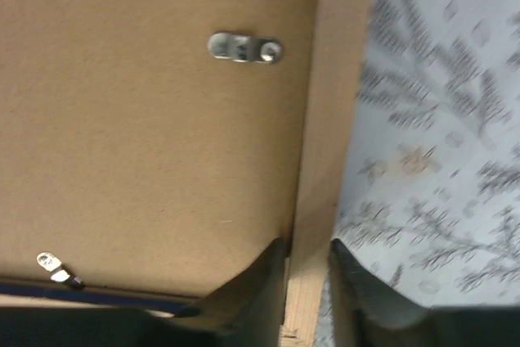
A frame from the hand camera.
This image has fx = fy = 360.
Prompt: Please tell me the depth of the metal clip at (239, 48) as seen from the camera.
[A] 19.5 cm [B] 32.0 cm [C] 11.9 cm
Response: C

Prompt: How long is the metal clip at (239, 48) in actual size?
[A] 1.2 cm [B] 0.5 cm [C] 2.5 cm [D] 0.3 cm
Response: C

